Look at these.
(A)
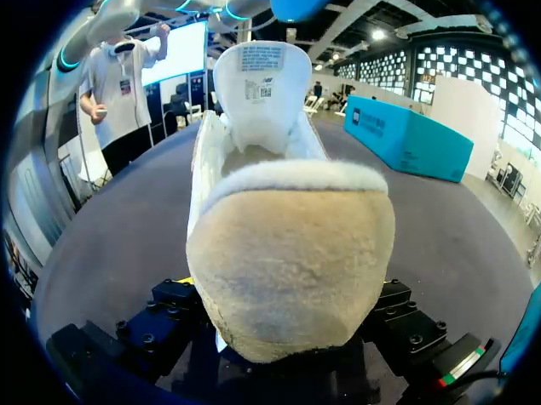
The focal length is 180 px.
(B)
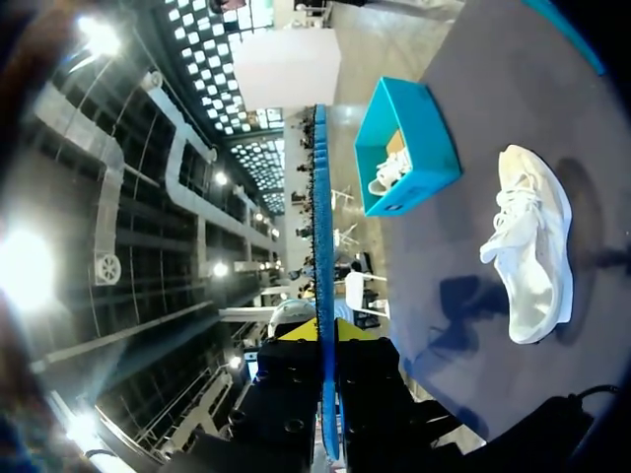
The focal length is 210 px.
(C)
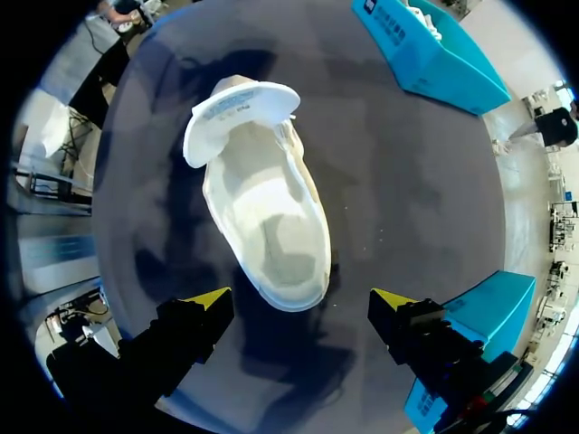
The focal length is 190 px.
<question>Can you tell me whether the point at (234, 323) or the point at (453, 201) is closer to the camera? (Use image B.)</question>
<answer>The point at (453, 201), it seems.</answer>
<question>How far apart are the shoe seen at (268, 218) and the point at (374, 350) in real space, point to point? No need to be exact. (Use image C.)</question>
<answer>My estimate is 278 millimetres.</answer>
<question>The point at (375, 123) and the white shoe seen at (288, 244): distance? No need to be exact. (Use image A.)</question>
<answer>Best guess: 471 millimetres.</answer>
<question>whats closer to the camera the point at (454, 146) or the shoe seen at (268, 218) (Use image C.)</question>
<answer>I'd say the shoe seen at (268, 218).</answer>
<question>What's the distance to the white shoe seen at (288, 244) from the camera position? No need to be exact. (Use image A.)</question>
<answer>Estimated at 46 millimetres.</answer>
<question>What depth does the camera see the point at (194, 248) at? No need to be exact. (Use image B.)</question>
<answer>Depth: 5731 millimetres.</answer>
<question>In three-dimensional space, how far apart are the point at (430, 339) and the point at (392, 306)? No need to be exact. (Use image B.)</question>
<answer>321 millimetres or so.</answer>
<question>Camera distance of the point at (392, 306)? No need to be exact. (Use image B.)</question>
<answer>It's 867 millimetres away.</answer>
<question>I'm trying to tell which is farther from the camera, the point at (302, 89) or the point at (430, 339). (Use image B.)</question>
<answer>My answer is the point at (302, 89).</answer>
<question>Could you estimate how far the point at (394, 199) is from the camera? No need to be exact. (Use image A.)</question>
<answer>I'd estimate 227 millimetres.</answer>
